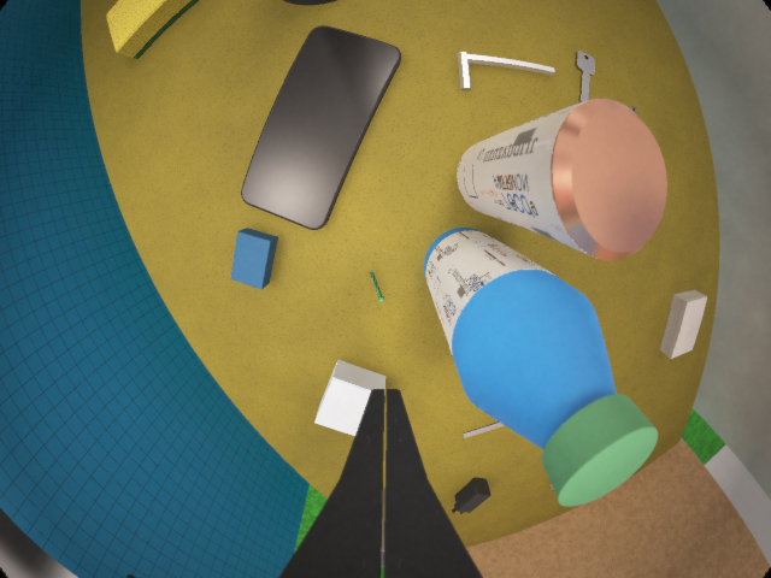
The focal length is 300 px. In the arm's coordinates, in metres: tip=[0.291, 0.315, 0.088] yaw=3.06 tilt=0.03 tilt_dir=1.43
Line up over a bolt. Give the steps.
Bolt: pixel (376, 285)
Going straight down, the gripper lands at: (387, 288)
Error right in the image ≈ -0.008 m
Error up in the image ≈ 0.003 m
Image right, in the arm's axes = (cos(yaw), sin(yaw)) = (cos(3.06), sin(3.06)) = (-0.997, 0.082)
Image up, in the arm's axes = (-sin(yaw), cos(yaw)) = (-0.082, -0.997)
Move = error right × image right + error up × image up = -0.008 × (-0.997, 0.082) + 0.003 × (-0.082, -0.997) = (0.008, -0.004) m
Goal = tip + move = (0.291, 0.315) + (0.008, -0.004) = (0.299, 0.311) m
Distance to move = √(0.008² + (-0.004)²) = 0.009 m
Lined up before moving (within 0.02 m)? 0.009 < 0.02, so yes
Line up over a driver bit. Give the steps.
Driver bit: pixel (482, 429)
Going straight down, the gripper lands at: (387, 288)
Error right in the image ≈ 0.098 m
Error up in the image ≈ -0.150 m
Image right, in the arm's axes = (cos(yaw), sin(yaw)) = (cos(3.06), sin(3.06)) = (-0.997, 0.082)
Image up, in the arm's axes = (-sin(yaw), cos(yaw)) = (-0.082, -0.997)
Move = error right × image right + error up × image up = 0.098 × (-0.997, 0.082) + (-0.150) × (-0.082, -0.997) = (-0.085, 0.158) m
Goal = tip + move = (0.291, 0.315) + (-0.085, 0.158) = (0.206, 0.473) m
Distance to move = √((-0.085)² + 0.158²) = 0.179 m
Lined up before moving (within 0.02 m)? 0.179 ≥ 0.02, so no
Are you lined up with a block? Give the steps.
Block: pixel (347, 396)
Going straight down, the gripper lands at: (387, 288)
Error right in the image ≈ -0.032 m
Error up in the image ≈ -0.081 m
Image right, in the arm's axes = (cos(yaw), sin(yaw)) = (cos(3.06), sin(3.06)) = (-0.997, 0.082)
Image up, in the arm's axes = (-sin(yaw), cos(yaw)) = (-0.082, -0.997)
Move = error right × image right + error up × image up = -0.032 × (-0.997, 0.082) + (-0.081) × (-0.082, -0.997) = (0.039, 0.078) m
Goal = tip + move = (0.291, 0.315) + (0.039, 0.078) = (0.330, 0.393) m
Distance to move = √(0.039² + 0.078²) = 0.087 m
Lined up (within 0.02 m)? 0.087 ≥ 0.02, so no
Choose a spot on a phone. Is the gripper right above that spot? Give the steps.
Phone: pixel (318, 124)
Going straight down, the gripper lands at: (387, 288)
Error right in the image ≈ -0.046 m
Error up in the image ≈ 0.119 m
Image right, in the arm's axes = (cos(yaw), sin(yaw)) = (cos(3.06), sin(3.06)) = (-0.997, 0.082)
Image up, in the arm's axes = (-sin(yaw), cos(yaw)) = (-0.082, -0.997)
Move = error right × image right + error up × image up = -0.046 × (-0.997, 0.082) + 0.119 × (-0.082, -0.997) = (0.036, -0.122) m
Goal = tip + move = (0.291, 0.315) + (0.036, -0.122) = (0.327, 0.193) m
Distance to move = √(0.036² + (-0.122)²) = 0.127 m
Lined up (within 0.02 m)? 0.127 ≥ 0.02, so no
